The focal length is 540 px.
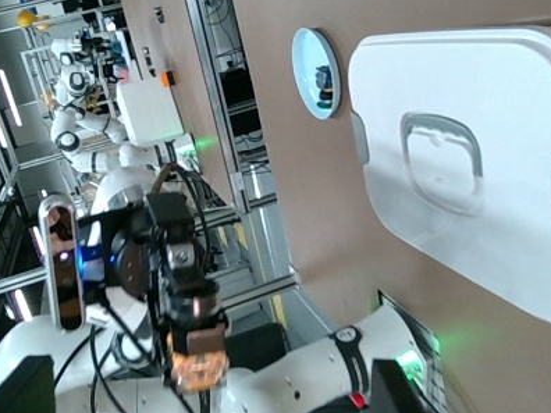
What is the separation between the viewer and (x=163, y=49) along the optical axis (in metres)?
2.816

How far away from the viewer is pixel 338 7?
0.905 meters

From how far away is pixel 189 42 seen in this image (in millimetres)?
2145

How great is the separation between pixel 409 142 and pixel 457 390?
585 mm

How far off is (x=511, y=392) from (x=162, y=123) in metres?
2.457

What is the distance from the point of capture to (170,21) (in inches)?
93.77

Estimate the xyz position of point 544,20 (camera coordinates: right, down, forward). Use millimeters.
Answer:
(264, -183, 526)

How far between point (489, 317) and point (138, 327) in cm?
55.6

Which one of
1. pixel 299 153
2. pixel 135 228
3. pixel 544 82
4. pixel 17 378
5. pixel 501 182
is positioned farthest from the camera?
pixel 299 153

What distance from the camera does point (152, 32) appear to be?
9.729 feet

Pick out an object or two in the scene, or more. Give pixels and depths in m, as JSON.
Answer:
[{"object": "switch", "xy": [196, 346], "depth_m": 0.338}]

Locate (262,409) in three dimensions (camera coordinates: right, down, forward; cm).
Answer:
(-2.2, 32.5, 88.3)

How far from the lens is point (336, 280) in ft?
4.506

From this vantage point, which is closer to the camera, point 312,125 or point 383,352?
point 383,352

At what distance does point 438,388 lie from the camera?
1.014 m

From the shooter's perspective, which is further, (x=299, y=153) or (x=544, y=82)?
(x=299, y=153)

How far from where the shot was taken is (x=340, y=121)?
1.045 metres

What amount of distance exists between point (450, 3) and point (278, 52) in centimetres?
63.8
